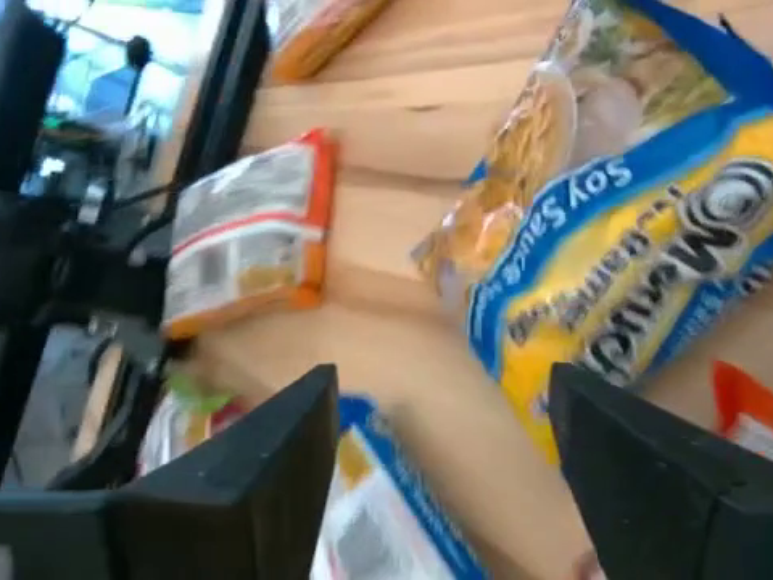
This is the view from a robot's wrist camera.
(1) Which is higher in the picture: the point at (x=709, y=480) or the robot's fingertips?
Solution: The robot's fingertips.
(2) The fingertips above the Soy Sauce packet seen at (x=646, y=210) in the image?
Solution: No.
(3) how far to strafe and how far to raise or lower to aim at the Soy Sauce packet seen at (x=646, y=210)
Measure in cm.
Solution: 5.9 cm right and 2.6 cm up.
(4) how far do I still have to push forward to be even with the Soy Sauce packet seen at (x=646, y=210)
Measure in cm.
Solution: 5.1 cm.
